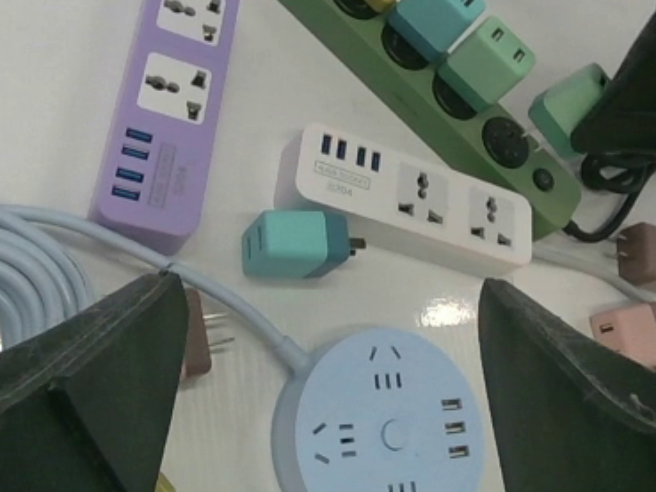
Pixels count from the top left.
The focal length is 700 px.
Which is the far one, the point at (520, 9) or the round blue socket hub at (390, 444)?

point at (520, 9)

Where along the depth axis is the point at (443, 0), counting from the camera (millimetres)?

391

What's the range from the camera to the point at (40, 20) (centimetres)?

36.4

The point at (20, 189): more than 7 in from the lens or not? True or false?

True

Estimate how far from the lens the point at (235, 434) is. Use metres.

0.344

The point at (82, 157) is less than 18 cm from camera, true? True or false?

False

